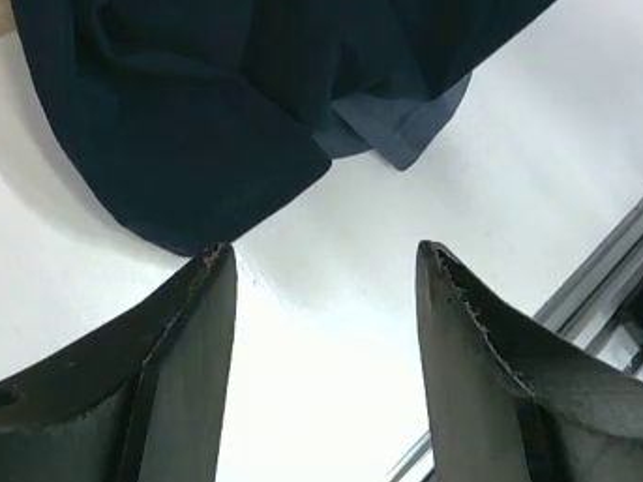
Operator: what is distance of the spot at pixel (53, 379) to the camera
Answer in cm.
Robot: Its depth is about 8.1 centimetres.
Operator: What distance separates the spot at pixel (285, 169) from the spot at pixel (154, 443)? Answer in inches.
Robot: Close to 11.5 inches.
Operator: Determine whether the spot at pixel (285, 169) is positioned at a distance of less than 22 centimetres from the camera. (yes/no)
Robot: no
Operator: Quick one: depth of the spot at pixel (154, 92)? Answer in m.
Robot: Roughly 0.345 metres.
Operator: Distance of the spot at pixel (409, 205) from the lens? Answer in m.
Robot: It's 0.462 metres away.
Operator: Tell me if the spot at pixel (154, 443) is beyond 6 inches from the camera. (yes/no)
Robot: no
